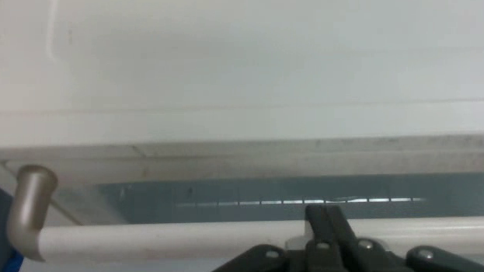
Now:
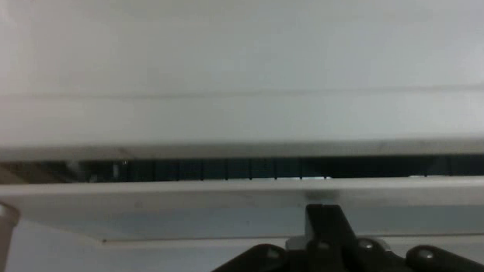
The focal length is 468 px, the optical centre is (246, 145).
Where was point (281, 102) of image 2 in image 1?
[246, 115]
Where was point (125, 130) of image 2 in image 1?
[136, 135]
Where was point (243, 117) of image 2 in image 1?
[219, 125]
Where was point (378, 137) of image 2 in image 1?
[313, 137]
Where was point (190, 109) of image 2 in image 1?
[182, 120]
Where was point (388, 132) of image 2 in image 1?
[320, 134]
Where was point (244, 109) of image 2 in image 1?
[220, 119]
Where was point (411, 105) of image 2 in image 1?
[336, 116]
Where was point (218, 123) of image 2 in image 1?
[202, 129]
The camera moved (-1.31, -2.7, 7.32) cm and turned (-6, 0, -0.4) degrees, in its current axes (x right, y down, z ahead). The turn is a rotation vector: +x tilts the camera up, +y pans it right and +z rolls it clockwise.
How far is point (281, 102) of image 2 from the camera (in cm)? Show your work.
Match in image 1: (246, 115)
Lens distortion: small
With the camera's turn undone = (246, 115) rotated by (6, 0, 0.4) degrees = (246, 65)
Disparity in y = 65 - 102 = -37 px
Pixels from centre = 65 - 145 = -80 px
Depth = (focal length * move down - pixels from centre * move ahead) / disparity = (468 * (-2.7) - (-80) * 7.32) / (-37) = (-1263.6 - (-585.6)) / (-37) = -678 / (-37) = 18.3 cm
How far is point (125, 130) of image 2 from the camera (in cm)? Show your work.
Match in image 1: (136, 135)
Lens distortion: small
With the camera's turn undone = (136, 135) rotated by (6, 0, 0.4) degrees = (135, 85)
Disparity in y = 85 - 130 = -45 px
Pixels from centre = 85 - 145 = -60 px
Depth = (focal length * move down - pixels from centre * move ahead) / disparity = (468 * (-2.7) - (-60) * 7.32) / (-45) = (-1263.6 - (-439.2)) / (-45) = -824.4 / (-45) = 18.3 cm
